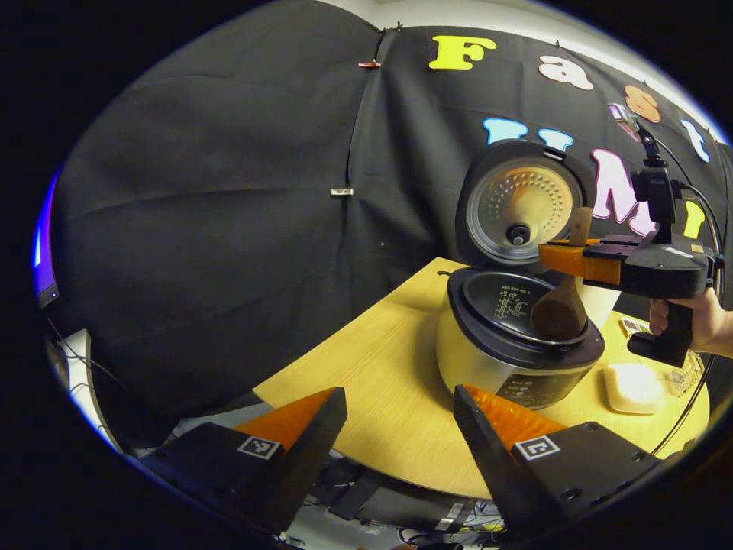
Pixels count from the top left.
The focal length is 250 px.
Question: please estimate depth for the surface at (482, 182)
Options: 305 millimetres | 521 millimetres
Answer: 305 millimetres

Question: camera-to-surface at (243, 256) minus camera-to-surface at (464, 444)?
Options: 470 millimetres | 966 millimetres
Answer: 470 millimetres

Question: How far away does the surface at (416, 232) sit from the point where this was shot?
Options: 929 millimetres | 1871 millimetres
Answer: 929 millimetres

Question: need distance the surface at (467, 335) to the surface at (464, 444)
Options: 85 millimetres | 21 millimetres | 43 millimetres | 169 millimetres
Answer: 169 millimetres

